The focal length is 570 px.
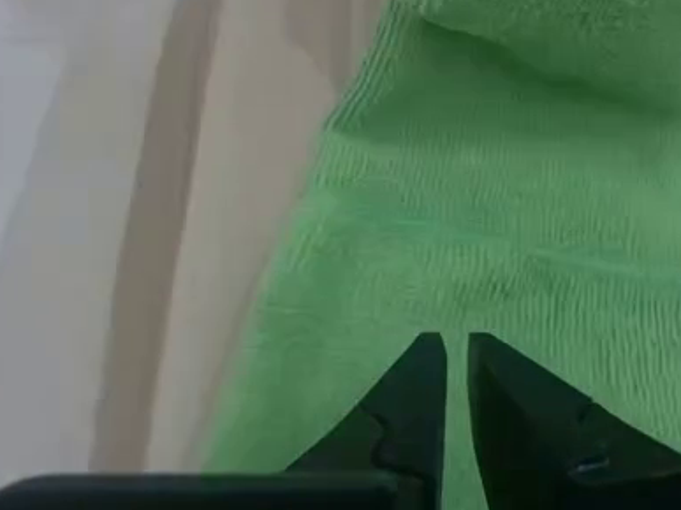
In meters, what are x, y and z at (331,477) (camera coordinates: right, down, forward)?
(0.000, 0.014, 0.036)

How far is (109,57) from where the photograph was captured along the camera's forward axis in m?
0.194

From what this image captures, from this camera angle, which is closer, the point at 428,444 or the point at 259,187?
the point at 428,444

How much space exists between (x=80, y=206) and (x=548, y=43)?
14.1 centimetres

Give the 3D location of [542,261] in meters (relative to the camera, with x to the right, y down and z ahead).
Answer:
(0.056, 0.002, 0.152)

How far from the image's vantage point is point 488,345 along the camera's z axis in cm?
9.6

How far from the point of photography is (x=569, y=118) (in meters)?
0.178

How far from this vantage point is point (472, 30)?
16.6 centimetres

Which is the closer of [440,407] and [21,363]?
[440,407]

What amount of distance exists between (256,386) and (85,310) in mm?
47

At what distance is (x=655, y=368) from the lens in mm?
135

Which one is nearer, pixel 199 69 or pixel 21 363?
pixel 21 363

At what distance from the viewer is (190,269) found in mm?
153

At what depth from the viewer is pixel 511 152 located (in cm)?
17.3

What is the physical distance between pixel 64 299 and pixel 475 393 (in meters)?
0.104

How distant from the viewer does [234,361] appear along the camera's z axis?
13.9cm

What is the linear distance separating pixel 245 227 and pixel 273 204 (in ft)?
0.037

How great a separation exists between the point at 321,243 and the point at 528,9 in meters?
0.089

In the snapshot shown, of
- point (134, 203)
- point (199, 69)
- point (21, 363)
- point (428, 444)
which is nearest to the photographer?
point (428, 444)

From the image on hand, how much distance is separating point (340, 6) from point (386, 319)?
0.461 ft

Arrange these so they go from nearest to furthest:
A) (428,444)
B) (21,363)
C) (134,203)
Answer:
1. (428,444)
2. (21,363)
3. (134,203)

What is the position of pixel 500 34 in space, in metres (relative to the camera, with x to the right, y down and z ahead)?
(0.048, -0.066, 0.165)

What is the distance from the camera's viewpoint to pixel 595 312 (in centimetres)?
14.2
